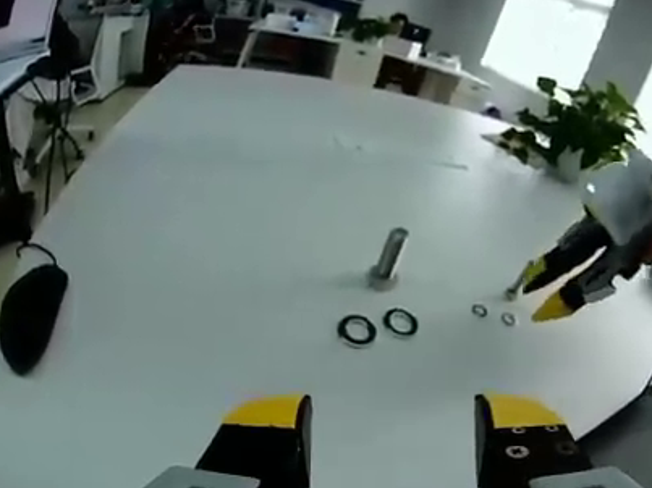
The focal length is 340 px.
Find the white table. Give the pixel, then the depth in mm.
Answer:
(222, 207), 419 mm

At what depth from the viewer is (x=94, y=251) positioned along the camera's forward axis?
316mm

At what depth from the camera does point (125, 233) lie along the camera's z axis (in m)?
0.35

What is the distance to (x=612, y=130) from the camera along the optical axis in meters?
0.72

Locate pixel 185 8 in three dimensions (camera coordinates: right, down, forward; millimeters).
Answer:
(-2150, -3235, 3693)

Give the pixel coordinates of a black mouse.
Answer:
(31, 312)

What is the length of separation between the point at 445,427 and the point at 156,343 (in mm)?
252

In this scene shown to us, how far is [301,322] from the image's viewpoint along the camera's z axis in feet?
1.01

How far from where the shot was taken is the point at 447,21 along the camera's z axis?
4.51 metres

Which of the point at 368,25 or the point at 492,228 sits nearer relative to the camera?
the point at 492,228

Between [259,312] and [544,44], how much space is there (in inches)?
160.44

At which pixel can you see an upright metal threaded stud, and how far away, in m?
(389,256), 0.339 m

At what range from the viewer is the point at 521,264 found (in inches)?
17.68

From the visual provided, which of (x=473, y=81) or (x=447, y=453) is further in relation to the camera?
(x=473, y=81)

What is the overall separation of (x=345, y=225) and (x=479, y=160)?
530mm

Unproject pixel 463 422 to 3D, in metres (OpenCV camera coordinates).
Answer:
(0.111, 0.154, 0.246)

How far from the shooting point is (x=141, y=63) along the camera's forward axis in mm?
3282

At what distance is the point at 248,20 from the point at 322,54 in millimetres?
2255

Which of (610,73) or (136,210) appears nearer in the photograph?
(136,210)

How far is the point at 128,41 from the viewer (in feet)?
9.98

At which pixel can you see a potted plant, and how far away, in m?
[578, 126], 0.753 m
